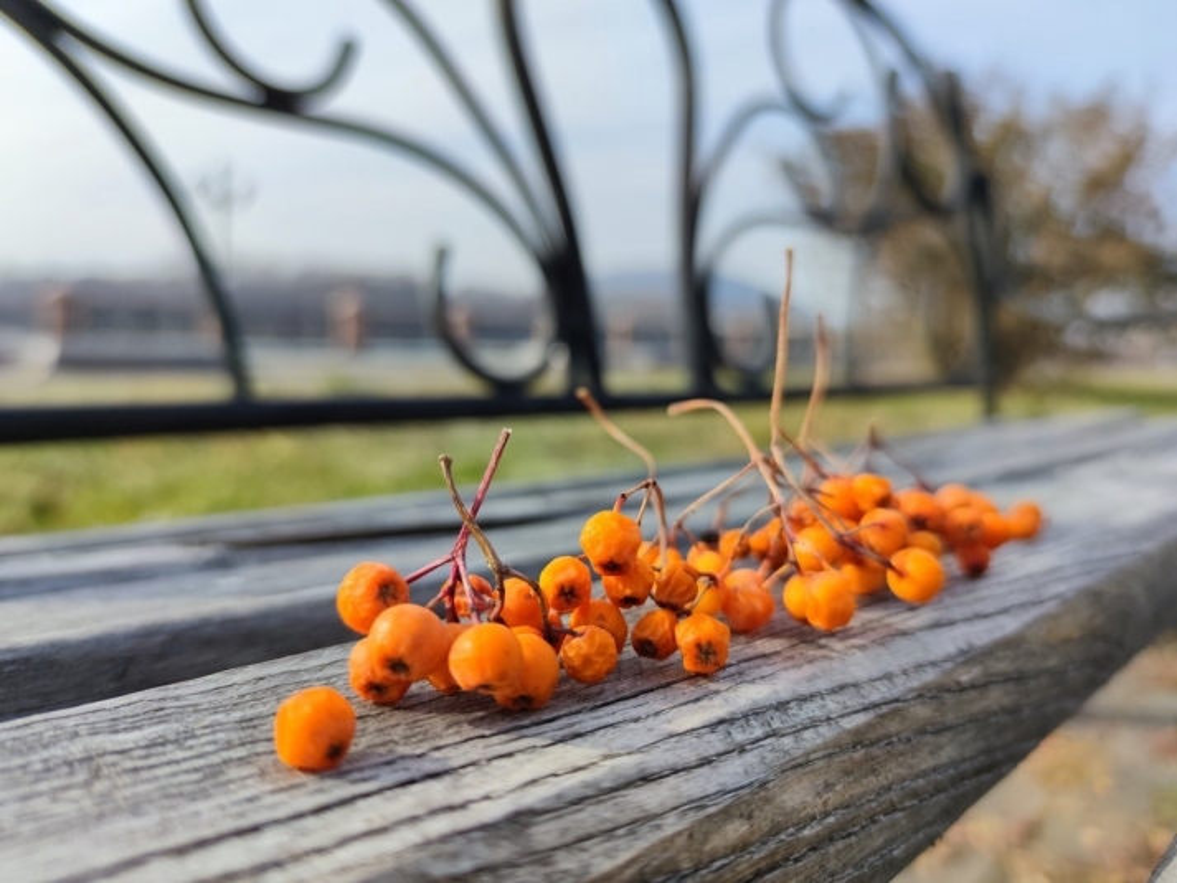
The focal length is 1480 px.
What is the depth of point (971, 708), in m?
0.213
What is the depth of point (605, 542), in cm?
19.0
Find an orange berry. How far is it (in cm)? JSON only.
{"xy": [314, 728], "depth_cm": 16.0}
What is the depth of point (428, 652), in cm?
17.3
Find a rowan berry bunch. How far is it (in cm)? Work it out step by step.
Pixel: (657, 576)
Endpoints: (281, 708), (1034, 504)
Size in pixels = √((1034 − 281)² + (708 − 504)²) = 780 px
Real size ≈ 10.5 cm
Distance from the camera = focal length × real size ÷ size in pixels = 1480 × 10.5 ÷ 780 = 19.9 cm
